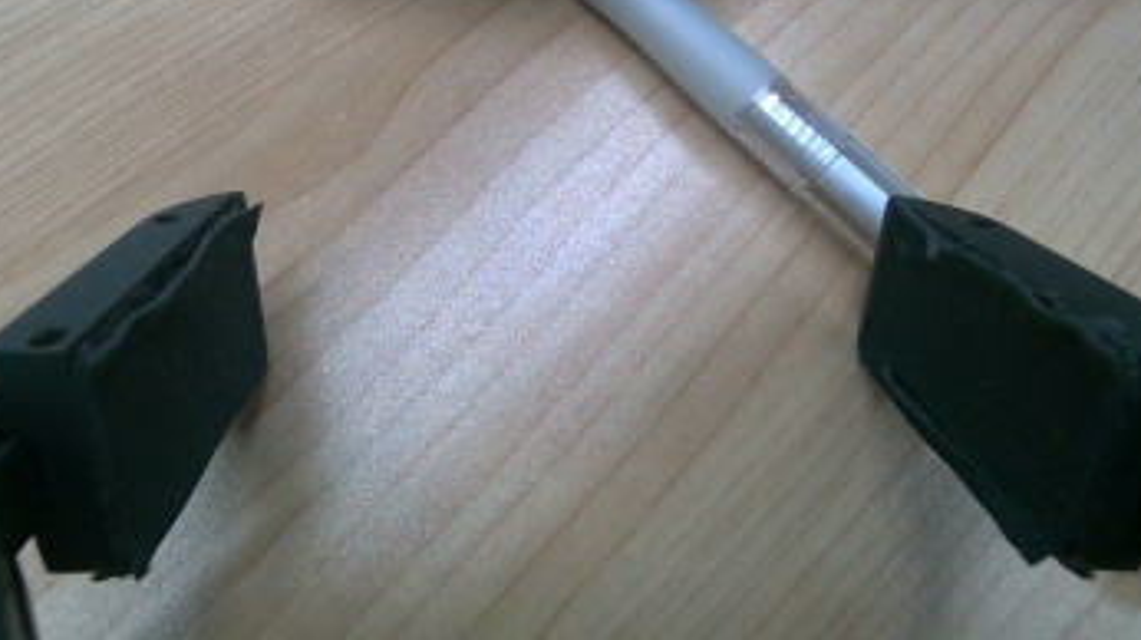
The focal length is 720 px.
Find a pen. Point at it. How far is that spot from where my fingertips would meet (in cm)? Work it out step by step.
Where the fingertips would meet: at (578, 292), depth ~ 11.4 cm
Pen: at (793, 136), depth ~ 10.5 cm
Ahead = object depth - fingertip depth = 10.5 - 11.4 = -0.9 cm
Right of the fingertips ~ 3.1 cm
Down from the fingertips ~ -2.3 cm
Distance = sqrt(ahead**2 + right**2 + down**2) = sqrt((-0.9)**2 + 3.1**2 + (-2.3)**2) = 4.0 cm
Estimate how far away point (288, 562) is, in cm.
8.9
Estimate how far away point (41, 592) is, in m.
0.084
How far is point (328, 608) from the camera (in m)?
0.087
